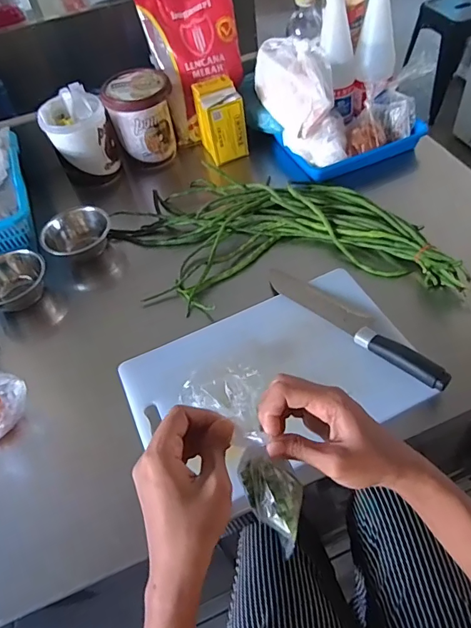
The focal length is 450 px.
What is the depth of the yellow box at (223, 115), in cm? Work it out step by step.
Edges: (213, 77), (230, 162)
Real span parallel to the image plane: about 16.2 cm
Span in the image = sqrt((230 - 213)^2 + (162 - 77)^2) = 87 px
Distance = focal length * real span / span in the image = 450 * 16.2 / 87 = 83.8 cm
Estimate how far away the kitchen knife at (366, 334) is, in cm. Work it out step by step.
Edges: (270, 271), (448, 383)
Real span parallel to the image plane: about 27.6 cm
Span in the image = sqrt((448 - 270)^2 + (383 - 271)^2) = 210 px
Distance = focal length * real span / span in the image = 450 * 27.6 / 210 = 59.1 cm
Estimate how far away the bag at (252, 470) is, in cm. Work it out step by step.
Edges: (186, 381), (295, 547)
Real span parallel to the image plane: about 14.8 cm
Span in the image = sqrt((295 - 186)^2 + (547 - 381)^2) = 199 px
Distance = focal length * real span / span in the image = 450 * 14.8 / 199 = 33.5 cm
